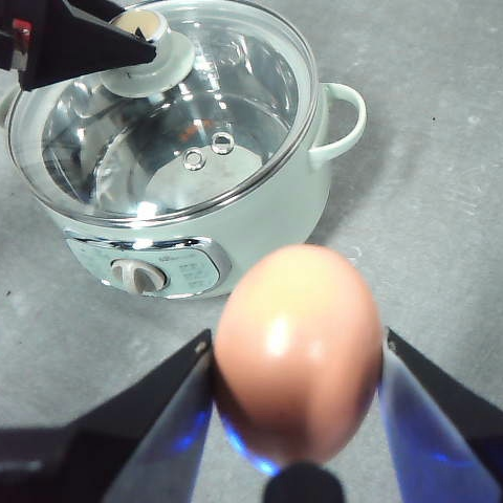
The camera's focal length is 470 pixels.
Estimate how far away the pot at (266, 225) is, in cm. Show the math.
Actual size ~ 23.3 cm
Opposite edges: (65, 237), (312, 51)
Size in the image = sqrt((312 - 65)**2 + (237 - 51)**2) = 309 px
Depth = focal length * actual size / size in the image = 470 * 23.3 / 309 = 35.4 cm
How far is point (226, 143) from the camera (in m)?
0.48
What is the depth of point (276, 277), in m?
0.11
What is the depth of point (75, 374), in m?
0.41
